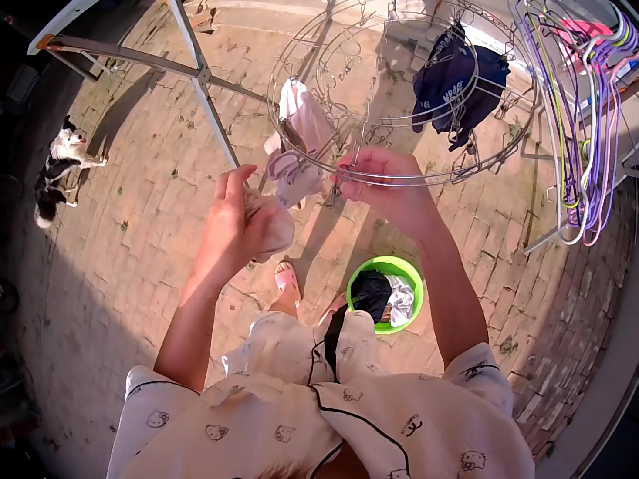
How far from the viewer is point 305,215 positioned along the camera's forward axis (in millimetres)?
1340

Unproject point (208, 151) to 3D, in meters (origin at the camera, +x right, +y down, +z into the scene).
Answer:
(-0.677, -0.540, 1.471)

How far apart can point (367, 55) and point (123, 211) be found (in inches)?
76.95

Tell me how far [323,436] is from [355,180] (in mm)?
245

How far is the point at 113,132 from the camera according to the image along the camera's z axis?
1564 mm

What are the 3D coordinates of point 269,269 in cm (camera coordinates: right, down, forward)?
(-26.2, 15.9, 139.0)

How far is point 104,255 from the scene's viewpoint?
4.872ft

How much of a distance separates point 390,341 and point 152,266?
1.53 meters

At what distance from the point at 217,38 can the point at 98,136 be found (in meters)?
1.31

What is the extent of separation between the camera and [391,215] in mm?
261

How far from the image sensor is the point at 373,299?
47.70 inches

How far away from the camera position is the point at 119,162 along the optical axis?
1.55m

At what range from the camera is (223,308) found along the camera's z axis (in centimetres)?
136.9

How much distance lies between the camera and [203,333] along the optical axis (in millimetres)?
276

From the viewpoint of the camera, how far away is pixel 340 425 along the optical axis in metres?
0.19

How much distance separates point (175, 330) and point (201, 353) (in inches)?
1.86

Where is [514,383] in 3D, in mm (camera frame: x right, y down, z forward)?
(1192, 865, 1109)
